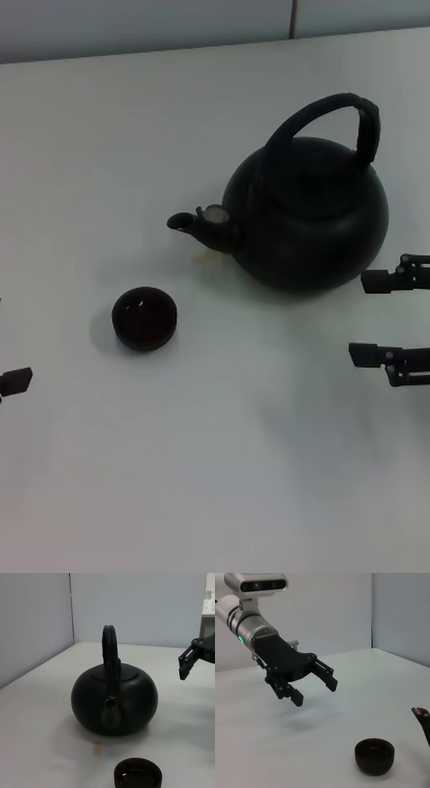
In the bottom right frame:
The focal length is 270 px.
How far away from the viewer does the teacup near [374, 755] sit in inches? Approximately 14.3in.
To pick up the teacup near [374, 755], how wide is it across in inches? 1.9in wide.
